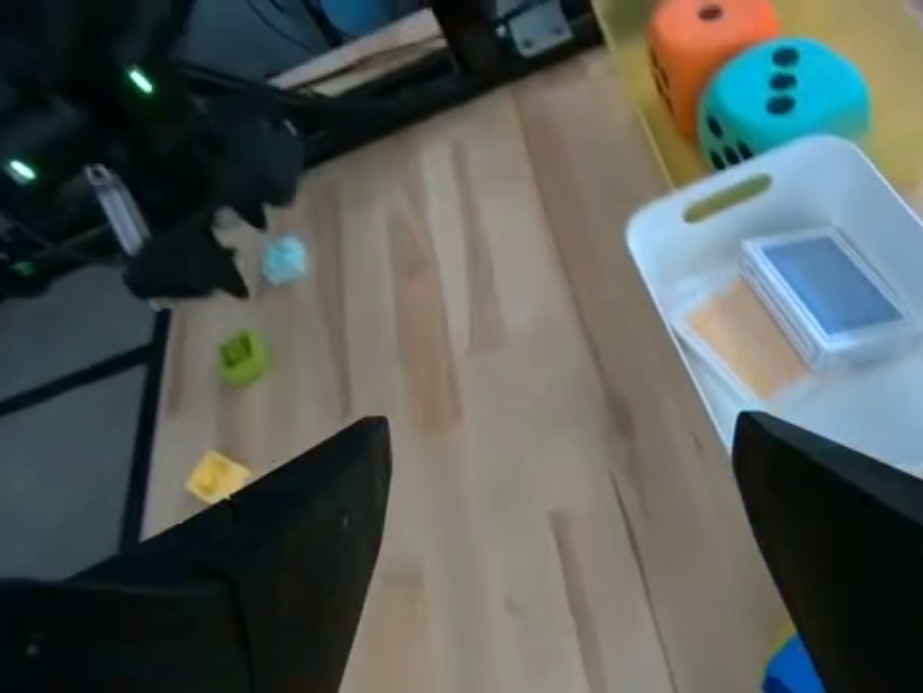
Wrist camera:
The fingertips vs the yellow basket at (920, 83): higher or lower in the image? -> lower
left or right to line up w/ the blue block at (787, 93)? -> right
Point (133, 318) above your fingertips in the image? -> yes
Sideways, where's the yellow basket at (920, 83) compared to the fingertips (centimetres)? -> 23.6 centimetres to the right
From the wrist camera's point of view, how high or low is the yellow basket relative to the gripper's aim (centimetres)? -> 7.1 centimetres up
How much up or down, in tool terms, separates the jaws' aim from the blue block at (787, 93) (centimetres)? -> 6.5 centimetres up
